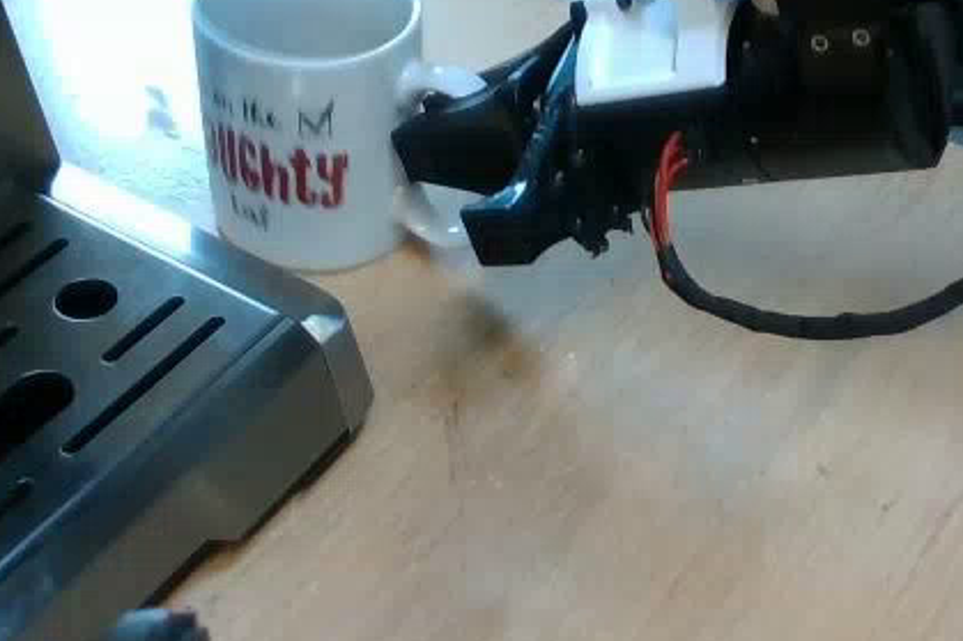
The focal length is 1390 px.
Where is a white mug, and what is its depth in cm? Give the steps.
Position in the image: (306, 31)
Edges: (205, 120), (482, 89)
Span in the image = √((482 − 205)² + (120 − 89)²) = 279 px
Actual span ≈ 9.8 cm
Distance = focal length × actual span / span in the image = 1390 × 9.8 / 279 = 48.8 cm
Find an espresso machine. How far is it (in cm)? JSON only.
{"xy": [67, 391], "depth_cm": 41.0}
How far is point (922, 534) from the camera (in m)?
0.470
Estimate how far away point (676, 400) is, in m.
0.503
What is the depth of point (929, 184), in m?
0.605
